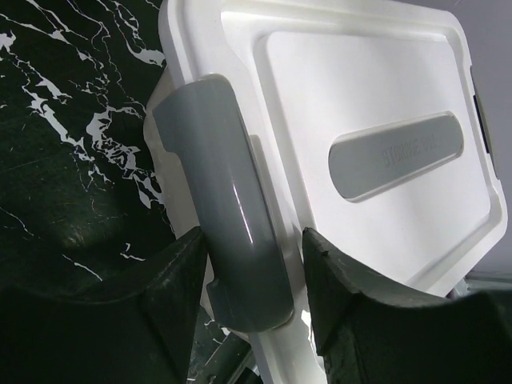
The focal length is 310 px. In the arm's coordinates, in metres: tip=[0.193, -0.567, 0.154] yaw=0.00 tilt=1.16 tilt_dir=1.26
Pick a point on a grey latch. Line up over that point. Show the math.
Grey latch: pixel (200, 123)
Going straight down, the gripper lands at: (253, 235)
Gap right in the image ~ -0.037 m
Gap up in the image ~ 0.041 m
Image right, in the arm's axes = (cos(yaw), sin(yaw)) = (cos(0.00), sin(0.00)) = (1.000, 0.000)
Image up, in the arm's axes = (-sin(yaw), cos(yaw)) = (0.000, 1.000)
Move = gap right * image right + gap up * image up = -0.037 * (1.000, 0.000) + 0.041 * (0.000, 1.000) = (-0.037, 0.041) m
Target = tip + move = (0.193, -0.567) + (-0.037, 0.041) = (0.156, -0.526) m
Distance to move = sqrt((-0.037)**2 + 0.041**2) = 0.055 m
Lined up to begin with (within 0.02 m)? 0.055 >= 0.02, so no
